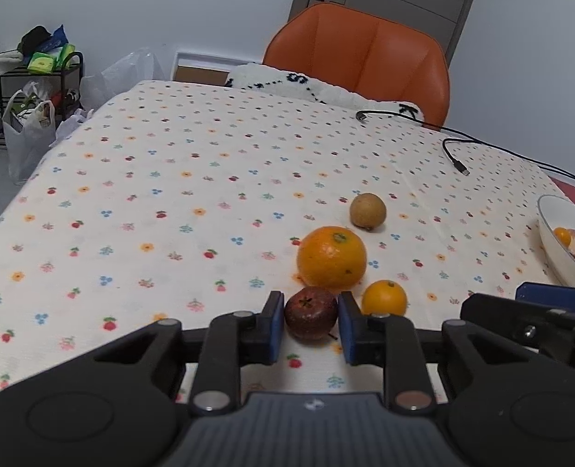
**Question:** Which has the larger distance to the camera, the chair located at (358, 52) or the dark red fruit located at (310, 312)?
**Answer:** The chair

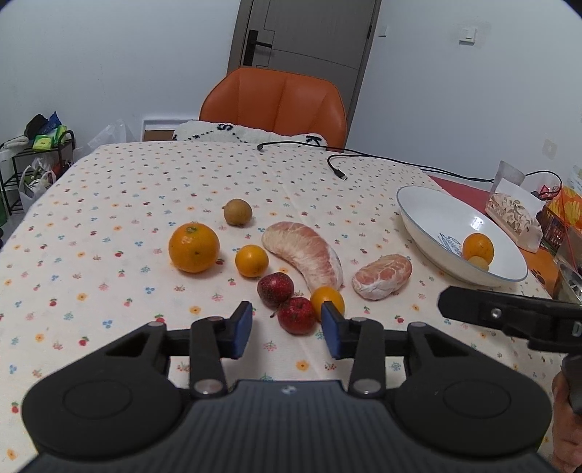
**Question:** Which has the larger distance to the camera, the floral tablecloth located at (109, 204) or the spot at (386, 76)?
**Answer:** The spot at (386, 76)

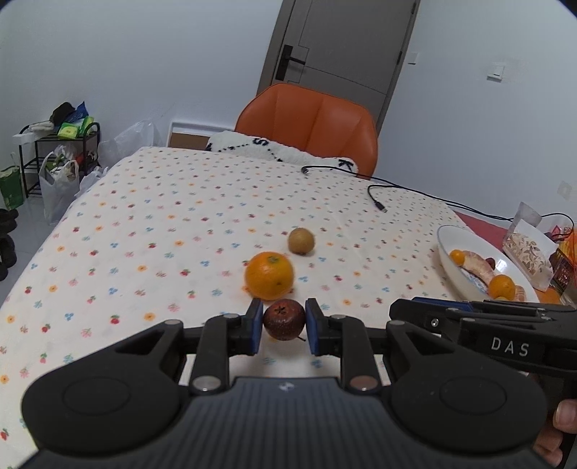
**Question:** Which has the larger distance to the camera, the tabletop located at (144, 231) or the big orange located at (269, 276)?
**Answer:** The tabletop

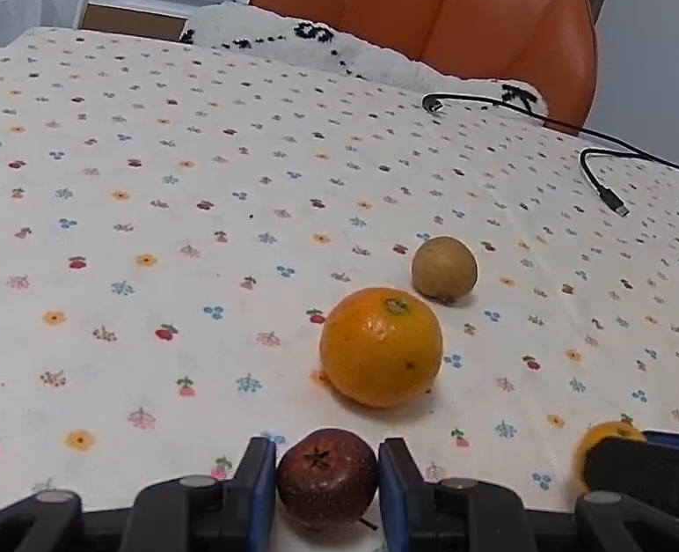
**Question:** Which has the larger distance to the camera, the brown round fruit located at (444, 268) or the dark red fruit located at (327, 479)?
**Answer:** The brown round fruit

